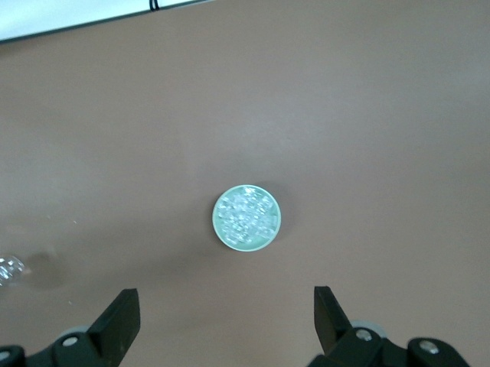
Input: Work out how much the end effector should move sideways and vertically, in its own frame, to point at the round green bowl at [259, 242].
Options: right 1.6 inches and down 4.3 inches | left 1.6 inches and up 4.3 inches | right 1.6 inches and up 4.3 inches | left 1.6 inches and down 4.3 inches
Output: right 1.6 inches and down 4.3 inches
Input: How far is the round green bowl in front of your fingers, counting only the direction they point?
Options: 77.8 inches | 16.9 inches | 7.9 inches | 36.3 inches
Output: 16.9 inches
